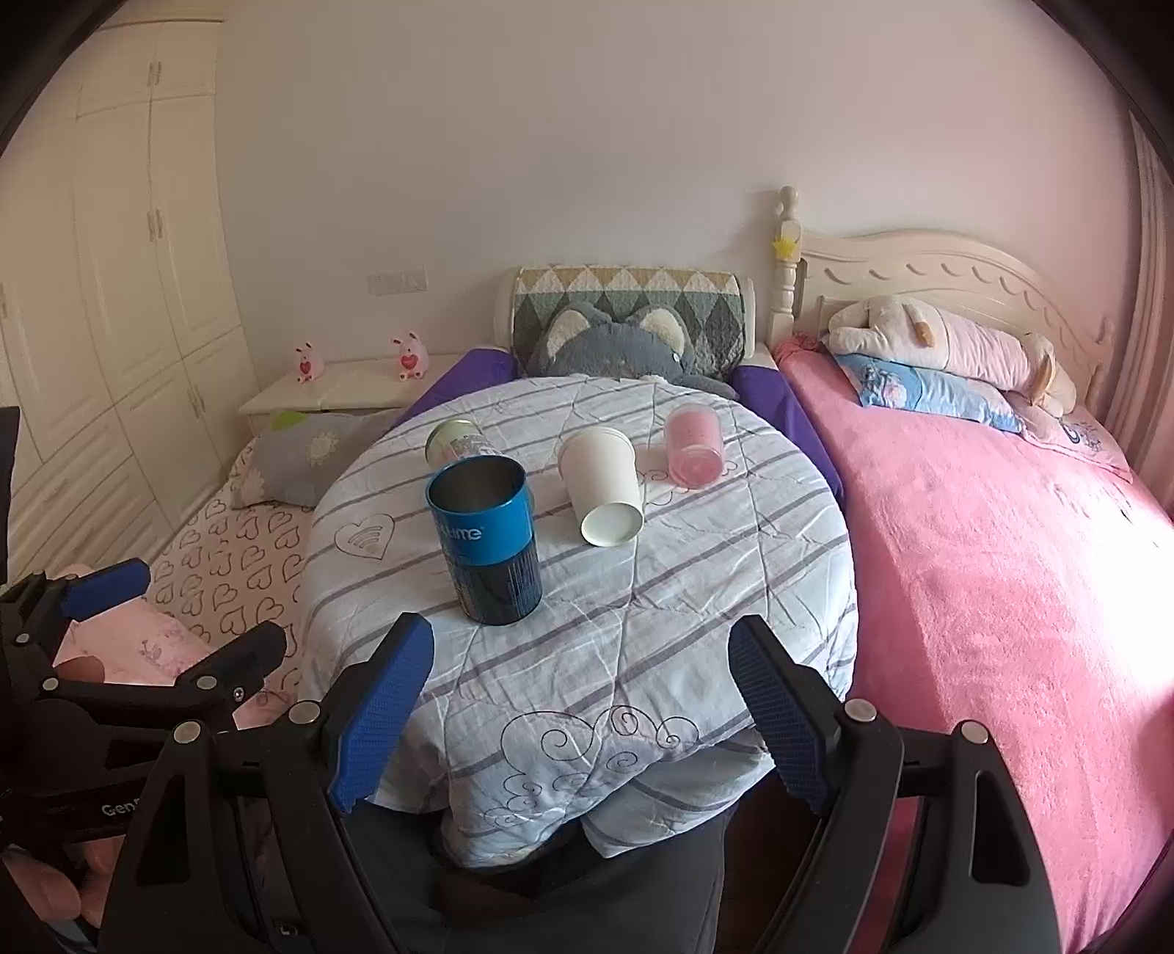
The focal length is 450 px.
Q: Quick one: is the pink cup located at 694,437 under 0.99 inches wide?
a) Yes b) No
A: b) No
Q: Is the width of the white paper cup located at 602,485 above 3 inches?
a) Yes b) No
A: b) No
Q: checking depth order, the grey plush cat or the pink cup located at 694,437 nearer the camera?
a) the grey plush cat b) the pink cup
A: b) the pink cup
